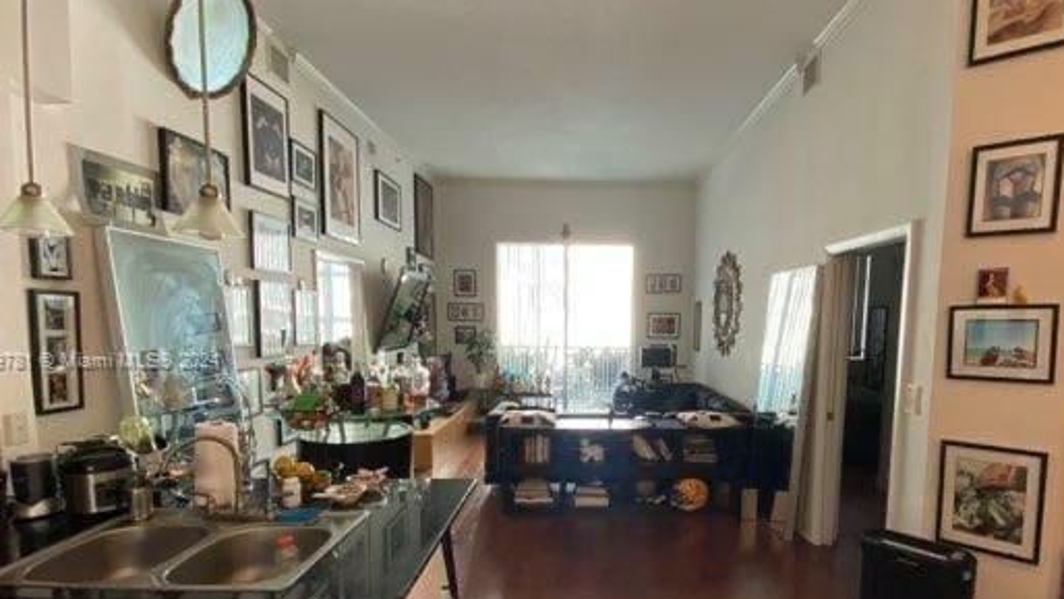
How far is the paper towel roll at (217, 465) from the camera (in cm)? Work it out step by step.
Opposite edges: (215, 420), (218, 509)
Real span ≈ 29.1 cm
Span in the image = √((218 - 215)² + (509 - 420)²) = 89 px
Focal length ≈ 570 px
Distance = focal length · real span / span in the image = 570 · 29.1 / 89 = 186.4 cm
